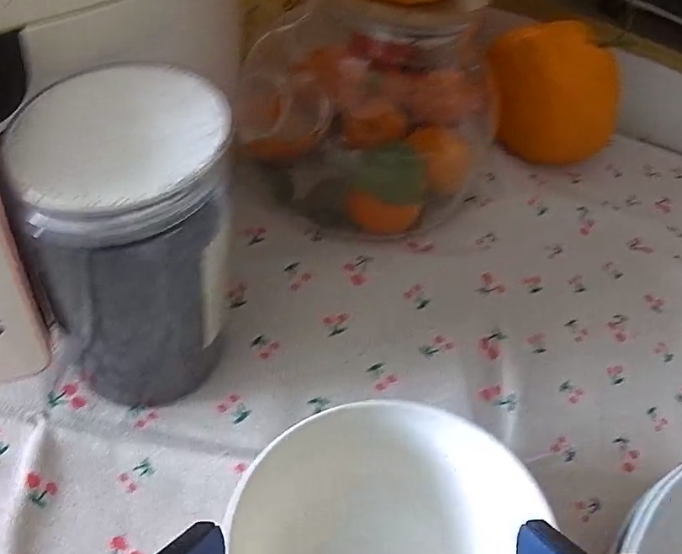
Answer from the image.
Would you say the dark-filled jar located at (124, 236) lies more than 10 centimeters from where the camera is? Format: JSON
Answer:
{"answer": true}
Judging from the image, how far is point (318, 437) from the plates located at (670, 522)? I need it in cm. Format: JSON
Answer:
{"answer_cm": 16.0}
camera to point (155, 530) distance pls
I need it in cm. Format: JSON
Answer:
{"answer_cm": 21.5}
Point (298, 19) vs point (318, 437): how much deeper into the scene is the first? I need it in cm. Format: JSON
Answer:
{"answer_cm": 7.2}
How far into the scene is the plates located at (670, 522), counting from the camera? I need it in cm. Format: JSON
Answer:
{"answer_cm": 23.0}
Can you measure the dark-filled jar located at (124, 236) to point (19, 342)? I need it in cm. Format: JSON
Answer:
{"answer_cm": 7.0}
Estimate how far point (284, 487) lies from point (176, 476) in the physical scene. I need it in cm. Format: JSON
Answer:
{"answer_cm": 5.4}
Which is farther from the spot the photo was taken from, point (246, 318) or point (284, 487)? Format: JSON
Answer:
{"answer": "point (246, 318)"}
